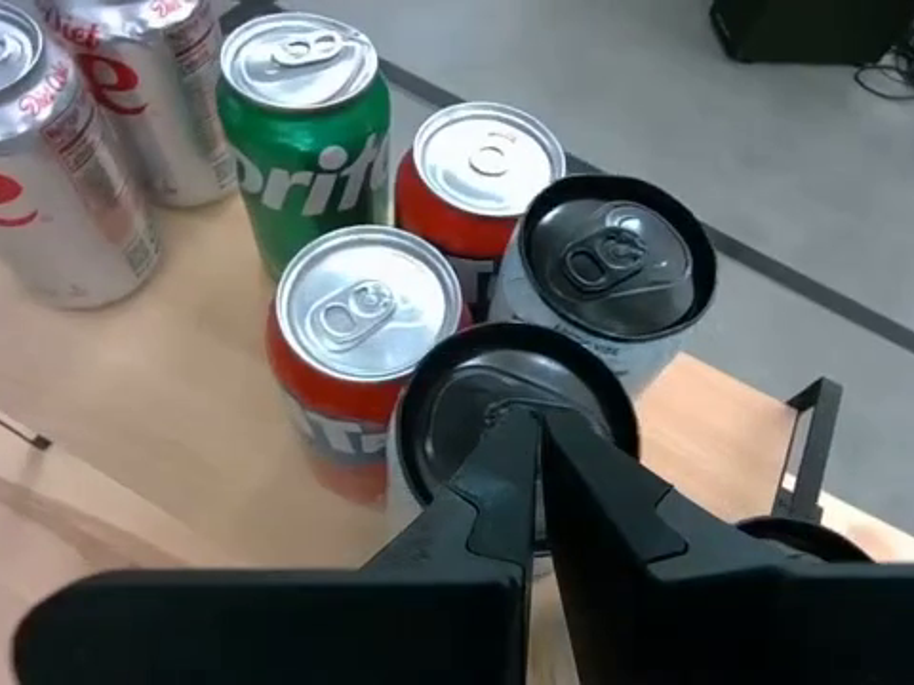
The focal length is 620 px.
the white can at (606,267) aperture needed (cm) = 5.2
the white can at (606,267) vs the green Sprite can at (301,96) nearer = white can
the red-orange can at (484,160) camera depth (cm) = 21.6
